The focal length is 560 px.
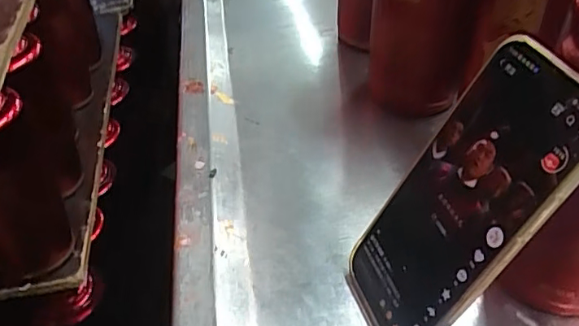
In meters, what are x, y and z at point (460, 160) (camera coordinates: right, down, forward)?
(0.084, -0.001, 0.272)

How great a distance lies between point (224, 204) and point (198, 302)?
0.088 m

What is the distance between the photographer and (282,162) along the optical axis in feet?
1.396

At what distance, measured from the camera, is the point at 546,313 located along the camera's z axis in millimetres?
308

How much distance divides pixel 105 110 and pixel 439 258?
0.596 metres

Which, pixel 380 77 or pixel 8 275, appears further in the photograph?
pixel 8 275

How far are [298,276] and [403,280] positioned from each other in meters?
0.069

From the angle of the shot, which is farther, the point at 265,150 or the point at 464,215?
the point at 265,150

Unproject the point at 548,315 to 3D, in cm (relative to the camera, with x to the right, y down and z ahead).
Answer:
(14.6, 8.6, 30.7)

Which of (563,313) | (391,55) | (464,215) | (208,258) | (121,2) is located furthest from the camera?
(121,2)

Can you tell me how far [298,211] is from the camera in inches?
15.00

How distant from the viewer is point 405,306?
0.949ft

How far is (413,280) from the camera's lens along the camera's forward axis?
288 millimetres

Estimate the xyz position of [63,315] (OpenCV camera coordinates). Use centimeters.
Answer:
(-22.5, 15.3, 57.4)

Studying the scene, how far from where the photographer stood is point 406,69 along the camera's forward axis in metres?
0.450

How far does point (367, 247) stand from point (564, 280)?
10.7 cm

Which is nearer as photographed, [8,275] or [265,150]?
[265,150]

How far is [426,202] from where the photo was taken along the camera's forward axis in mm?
290

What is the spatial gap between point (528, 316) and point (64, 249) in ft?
1.425

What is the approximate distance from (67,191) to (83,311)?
0.417 ft

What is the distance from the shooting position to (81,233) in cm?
59.5

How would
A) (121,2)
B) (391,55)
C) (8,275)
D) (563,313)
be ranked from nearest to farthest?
(563,313) → (391,55) → (8,275) → (121,2)

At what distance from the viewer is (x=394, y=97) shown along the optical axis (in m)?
0.461
